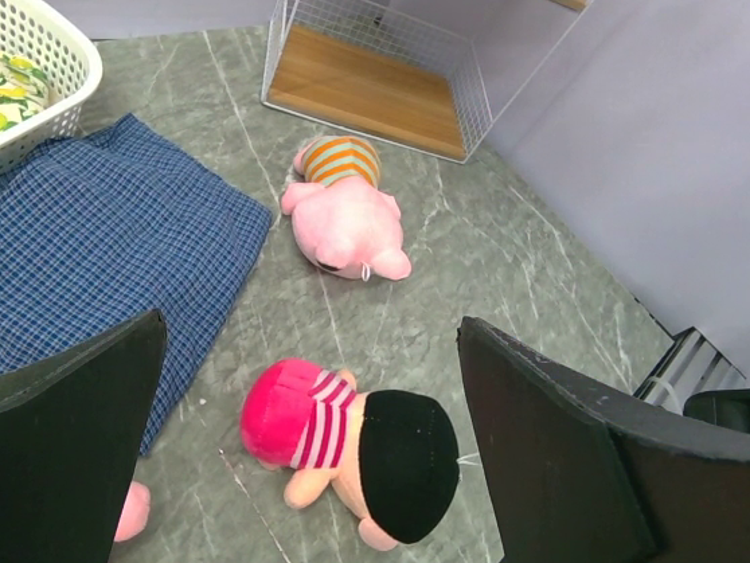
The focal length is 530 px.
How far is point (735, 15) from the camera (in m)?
0.587
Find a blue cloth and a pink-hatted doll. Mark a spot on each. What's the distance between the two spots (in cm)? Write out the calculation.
Blue cloth: at (110, 227), depth ~ 44.0 cm
Pink-hatted doll: at (382, 445), depth ~ 38.6 cm
Gap in the image plane ~ 27.6 cm
Depth gap = 44.0 - 38.6 = 5.4 cm
Straight-line distance = sqrt(gap in the image plane**2 + depth gap**2) = sqrt(27.6**2 + 5.4**2) = 28.1 cm
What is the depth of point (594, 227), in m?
0.794
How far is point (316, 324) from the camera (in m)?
0.520
